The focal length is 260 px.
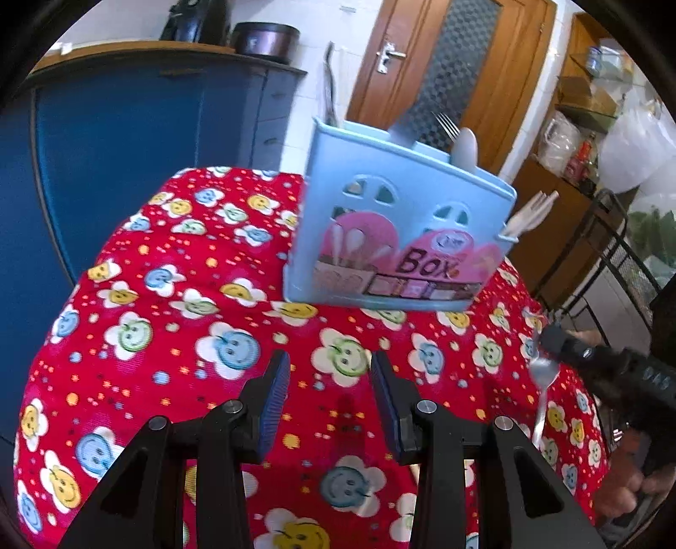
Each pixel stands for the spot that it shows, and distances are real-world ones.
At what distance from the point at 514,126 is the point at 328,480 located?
156.3 centimetres

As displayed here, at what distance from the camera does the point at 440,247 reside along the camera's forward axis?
169 mm

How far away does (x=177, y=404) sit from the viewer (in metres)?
0.123

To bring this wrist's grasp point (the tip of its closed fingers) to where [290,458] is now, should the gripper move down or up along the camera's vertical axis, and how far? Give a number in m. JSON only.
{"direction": "down", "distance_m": 0.060}

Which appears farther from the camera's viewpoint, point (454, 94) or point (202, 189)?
point (454, 94)

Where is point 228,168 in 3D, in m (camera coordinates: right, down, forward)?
(-0.157, -0.183, 0.341)

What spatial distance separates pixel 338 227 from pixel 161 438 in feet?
0.472

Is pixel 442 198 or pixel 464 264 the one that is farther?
pixel 464 264

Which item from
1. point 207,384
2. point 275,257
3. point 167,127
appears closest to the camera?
point 207,384

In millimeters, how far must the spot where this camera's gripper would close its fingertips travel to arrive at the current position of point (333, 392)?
42

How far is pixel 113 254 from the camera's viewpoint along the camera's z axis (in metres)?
0.193

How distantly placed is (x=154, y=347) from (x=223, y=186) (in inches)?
10.42

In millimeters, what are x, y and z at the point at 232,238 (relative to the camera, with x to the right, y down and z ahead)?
(-103, -53, 252)

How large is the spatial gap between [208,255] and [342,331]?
5.66 inches

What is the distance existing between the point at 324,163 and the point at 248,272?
0.128 metres

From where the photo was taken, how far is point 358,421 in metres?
0.148

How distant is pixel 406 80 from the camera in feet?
2.987

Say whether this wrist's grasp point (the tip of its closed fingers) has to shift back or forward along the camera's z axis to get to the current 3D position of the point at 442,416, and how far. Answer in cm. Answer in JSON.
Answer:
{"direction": "back", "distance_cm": 6.0}

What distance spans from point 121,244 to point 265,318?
0.624 ft

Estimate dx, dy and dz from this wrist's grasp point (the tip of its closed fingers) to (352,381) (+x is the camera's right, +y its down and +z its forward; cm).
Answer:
(1.3, 2.6, 3.3)

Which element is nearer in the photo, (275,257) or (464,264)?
(464,264)

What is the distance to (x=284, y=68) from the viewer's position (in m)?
0.779

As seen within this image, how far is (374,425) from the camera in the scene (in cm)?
14.8

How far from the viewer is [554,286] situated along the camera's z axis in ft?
2.071

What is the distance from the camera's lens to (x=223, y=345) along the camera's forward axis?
151 millimetres

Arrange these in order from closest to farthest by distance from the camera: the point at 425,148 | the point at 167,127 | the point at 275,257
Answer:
the point at 425,148 → the point at 275,257 → the point at 167,127

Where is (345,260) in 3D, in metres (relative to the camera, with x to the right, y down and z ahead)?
(0.009, -0.020, 0.177)
